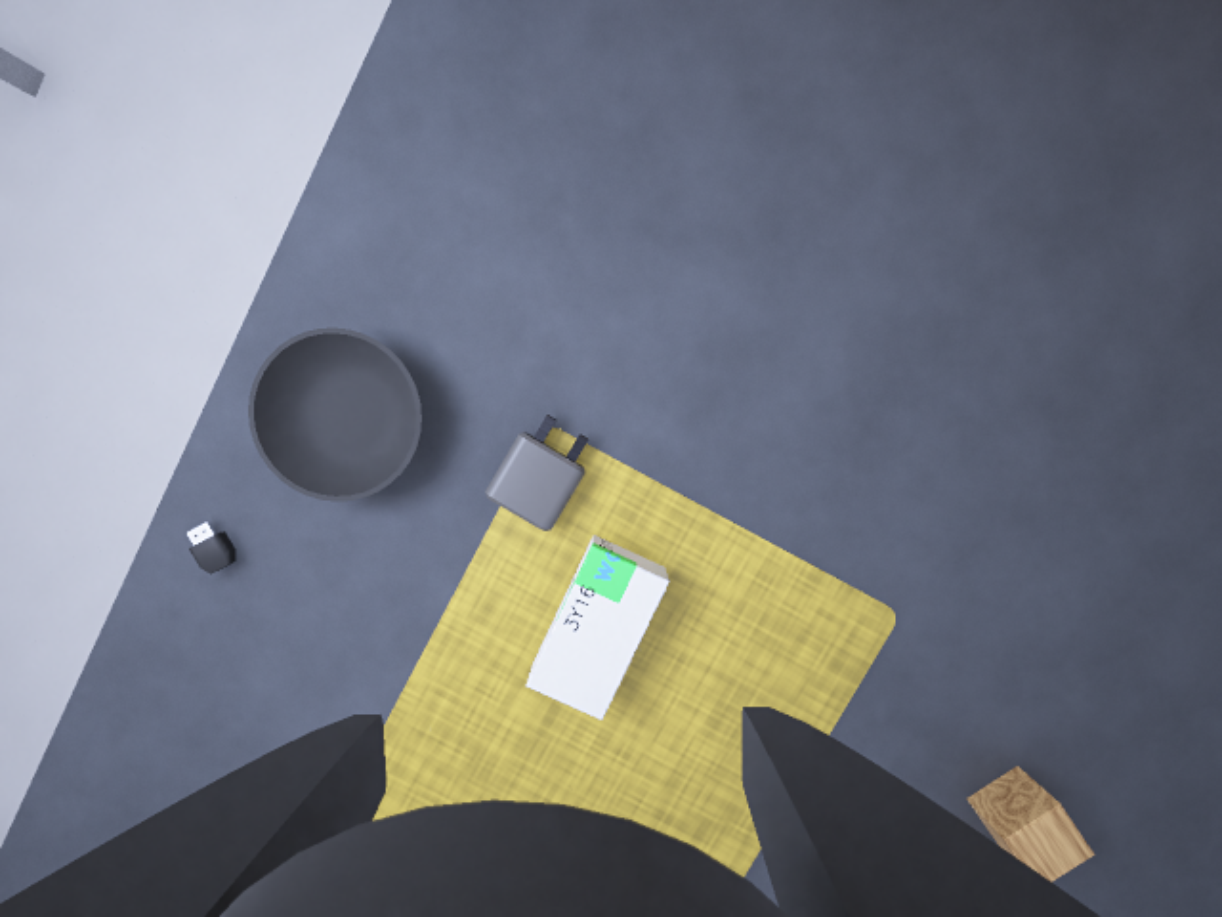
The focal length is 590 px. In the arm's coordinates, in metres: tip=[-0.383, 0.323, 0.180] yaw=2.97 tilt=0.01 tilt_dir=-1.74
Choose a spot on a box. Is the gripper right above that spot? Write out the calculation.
Box: at (598, 627)
Where the gripper would land: (596, 510)
Offset right in the image ≈ 0.001 m
Offset up in the image ≈ -0.062 m
Image right, in the arm's axes = (cos(yaw), sin(yaw)) = (cos(2.97), sin(2.97)) = (-0.985, 0.171)
Image up, in the arm's axes = (-sin(yaw), cos(yaw)) = (-0.171, -0.985)
Move = offset right × image right + offset up × image up = 0.001 × (-0.985, 0.171) + (-0.062) × (-0.171, -0.985) = (0.010, 0.061) m
New position = tip + move = (-0.383, 0.323) + (0.010, 0.061) = (-0.373, 0.384) m
Distance to move = √(0.010² + 0.061²) = 0.062 m
Lined up (within 0.02 m)? 0.062 ≥ 0.02, so no
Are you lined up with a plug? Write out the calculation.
Plug: at (537, 478)
Where the gripper would land: (596, 510)
Offset right in the image ≈ -0.033 m
Offset up in the image ≈ 0.022 m
Image right, in the arm's axes = (cos(yaw), sin(yaw)) = (cos(2.97), sin(2.97)) = (-0.985, 0.171)
Image up, in the arm's axes = (-sin(yaw), cos(yaw)) = (-0.171, -0.985)
Move = offset right × image right + offset up × image up = -0.033 × (-0.985, 0.171) + 0.022 × (-0.171, -0.985) = (0.029, -0.027) m
New position = tip + move = (-0.383, 0.323) + (0.029, -0.027) = (-0.354, 0.296) m
Distance to move = √(0.029² + (-0.027)²) = 0.040 m
Lined up (within 0.02 m)? 0.040 ≥ 0.02, so no
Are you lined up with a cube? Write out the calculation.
Cube: at (1030, 824)
Where the gripper would land: (596, 510)
Offset right in the image ≈ 0.244 m
Offset up in the image ≈ -0.180 m
Image right, in the arm's axes = (cos(yaw), sin(yaw)) = (cos(2.97), sin(2.97)) = (-0.985, 0.171)
Image up, in the arm's axes = (-sin(yaw), cos(yaw)) = (-0.171, -0.985)
Move = offset right × image right + offset up × image up = 0.244 × (-0.985, 0.171) + (-0.180) × (-0.171, -0.985) = (-0.210, 0.219) m
New position = tip + move = (-0.383, 0.323) + (-0.210, 0.219) = (-0.593, 0.542) m
Distance to move = √((-0.210)² + 0.219²) = 0.303 m
Lined up (within 0.02 m)? 0.303 ≥ 0.02, so no
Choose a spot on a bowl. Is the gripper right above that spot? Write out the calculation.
Bowl: at (335, 415)
Where the gripper would land: (596, 510)
Offset right in the image ≈ -0.154 m
Offset up in the image ≈ 0.061 m
Image right, in the arm's axes = (cos(yaw), sin(yaw)) = (cos(2.97), sin(2.97)) = (-0.985, 0.171)
Image up, in the arm's axes = (-sin(yaw), cos(yaw)) = (-0.171, -0.985)
Move = offset right × image right + offset up × image up = -0.154 × (-0.985, 0.171) + 0.061 × (-0.171, -0.985) = (0.141, -0.086) m
New position = tip + move = (-0.383, 0.323) + (0.141, -0.086) = (-0.242, 0.237) m
Distance to move = √(0.141² + (-0.086)²) = 0.165 m
Lined up (within 0.02 m)? 0.165 ≥ 0.02, so no
